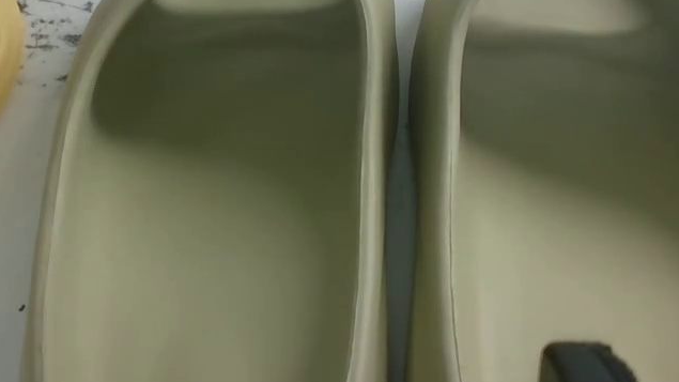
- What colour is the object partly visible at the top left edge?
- Yellow-orange
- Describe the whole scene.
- Two beige or olive objects with raised rims and smooth, hollowed surfaces lie side by side on a whitish surface with dark marks. Shadows fall across them, and part of a yellow-orange object shows at the top left. A dark tip, probably a gripper finger, pokes in at the bottom right.
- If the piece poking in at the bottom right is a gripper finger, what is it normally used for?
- It is used for grasping and holding objects.
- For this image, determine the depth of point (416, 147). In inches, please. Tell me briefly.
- 12.0 inches, roughly.
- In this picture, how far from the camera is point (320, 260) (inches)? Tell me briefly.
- Looks like 11.7 inches.
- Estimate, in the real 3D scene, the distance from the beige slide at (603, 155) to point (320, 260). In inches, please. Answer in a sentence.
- It comes to 4.1 inches.
